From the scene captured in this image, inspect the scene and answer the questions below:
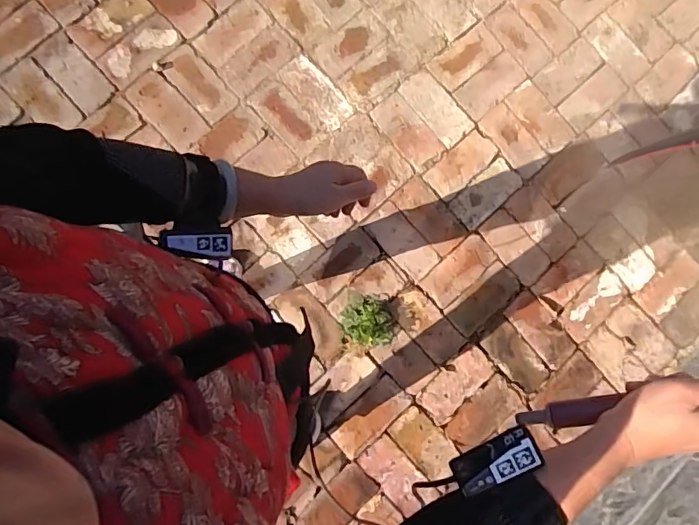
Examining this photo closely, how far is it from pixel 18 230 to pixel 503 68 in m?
1.69

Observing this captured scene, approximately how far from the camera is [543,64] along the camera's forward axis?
1.71 m

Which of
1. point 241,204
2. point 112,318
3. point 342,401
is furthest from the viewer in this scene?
point 342,401

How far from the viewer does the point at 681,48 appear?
1.78 m

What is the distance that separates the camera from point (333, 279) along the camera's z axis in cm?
157.1

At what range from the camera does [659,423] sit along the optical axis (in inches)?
16.62

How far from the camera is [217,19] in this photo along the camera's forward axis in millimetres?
1587

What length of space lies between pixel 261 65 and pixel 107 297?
1450mm

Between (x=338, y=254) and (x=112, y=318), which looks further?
(x=338, y=254)

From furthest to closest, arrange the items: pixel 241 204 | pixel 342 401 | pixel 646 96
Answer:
pixel 646 96, pixel 342 401, pixel 241 204

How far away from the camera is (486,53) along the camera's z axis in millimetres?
1681

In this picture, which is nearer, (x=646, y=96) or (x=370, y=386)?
(x=370, y=386)

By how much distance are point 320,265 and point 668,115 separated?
4.246 feet

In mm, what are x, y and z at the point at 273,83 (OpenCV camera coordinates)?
(-234, -550, 1587)

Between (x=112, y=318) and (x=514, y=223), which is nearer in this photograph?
(x=112, y=318)

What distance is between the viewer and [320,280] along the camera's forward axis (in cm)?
156.4

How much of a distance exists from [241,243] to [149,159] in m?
1.05

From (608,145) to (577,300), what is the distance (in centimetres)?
53.8

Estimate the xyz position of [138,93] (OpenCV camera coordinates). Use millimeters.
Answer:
(-630, -507, 1546)

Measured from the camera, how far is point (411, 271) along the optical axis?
62.67 inches

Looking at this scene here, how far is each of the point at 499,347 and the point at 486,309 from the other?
0.12m

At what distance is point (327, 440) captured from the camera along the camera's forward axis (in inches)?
60.03

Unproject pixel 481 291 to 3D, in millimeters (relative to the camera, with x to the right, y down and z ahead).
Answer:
(412, 92, 1617)
